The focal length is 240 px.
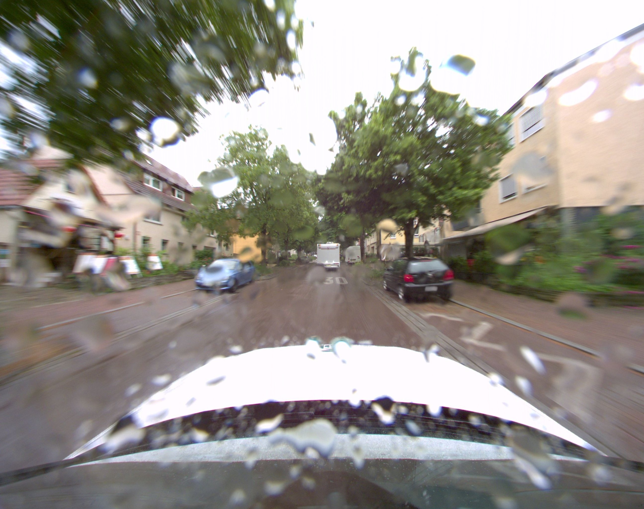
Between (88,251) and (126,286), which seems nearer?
(126,286)

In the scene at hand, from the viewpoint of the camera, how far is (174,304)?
7782 mm

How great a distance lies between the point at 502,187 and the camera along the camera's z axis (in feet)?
48.3

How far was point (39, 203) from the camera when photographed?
1048 centimetres

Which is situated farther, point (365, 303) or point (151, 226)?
point (151, 226)

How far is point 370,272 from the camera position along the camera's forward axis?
15.1 meters

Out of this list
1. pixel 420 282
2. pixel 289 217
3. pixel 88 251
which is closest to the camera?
pixel 420 282

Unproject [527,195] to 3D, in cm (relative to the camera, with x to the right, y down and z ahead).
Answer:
(1054, -295, 1262)

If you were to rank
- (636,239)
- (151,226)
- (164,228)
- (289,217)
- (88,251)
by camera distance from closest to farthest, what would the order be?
(636,239) → (88,251) → (151,226) → (164,228) → (289,217)

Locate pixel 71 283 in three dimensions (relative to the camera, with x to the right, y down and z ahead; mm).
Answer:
(-10357, 1210, 9772)

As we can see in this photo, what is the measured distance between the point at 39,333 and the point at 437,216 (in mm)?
14269

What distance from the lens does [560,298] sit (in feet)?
21.6

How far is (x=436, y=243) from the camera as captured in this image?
22182 mm

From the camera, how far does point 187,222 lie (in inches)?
734

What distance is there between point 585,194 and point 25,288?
2324 cm

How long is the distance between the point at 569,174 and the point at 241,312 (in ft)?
48.1

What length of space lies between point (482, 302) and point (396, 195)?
4914mm

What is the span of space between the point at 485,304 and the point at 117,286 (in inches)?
526

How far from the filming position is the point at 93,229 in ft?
42.1

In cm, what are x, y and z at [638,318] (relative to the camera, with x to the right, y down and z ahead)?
(643, 134, 498)

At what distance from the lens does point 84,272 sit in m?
10.1

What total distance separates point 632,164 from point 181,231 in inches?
1098

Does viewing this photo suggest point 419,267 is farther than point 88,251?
No
